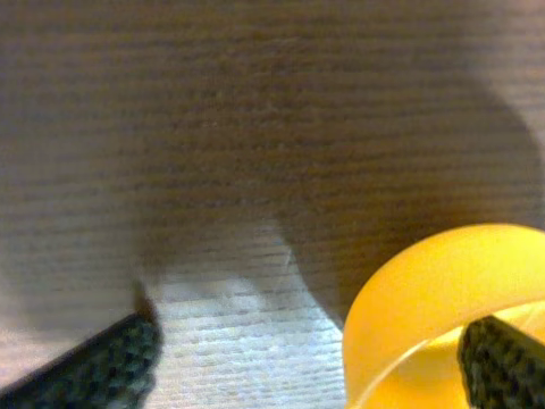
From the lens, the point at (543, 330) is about 3.5 in away.
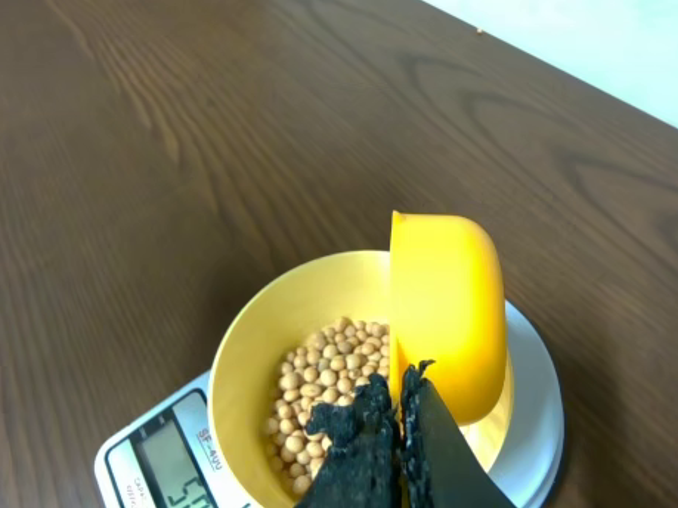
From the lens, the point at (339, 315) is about 9.7 in away.
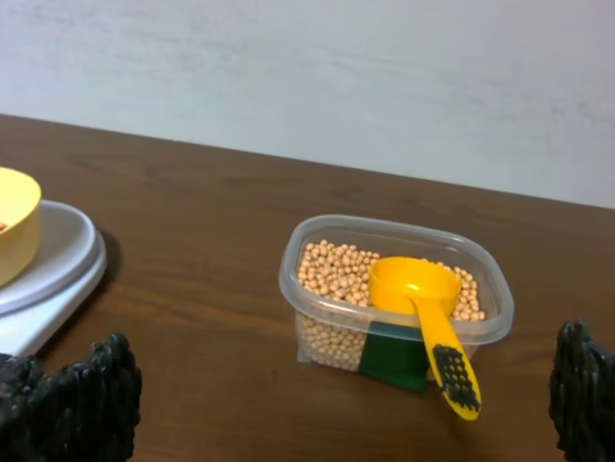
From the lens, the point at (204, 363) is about 12.0 in away.
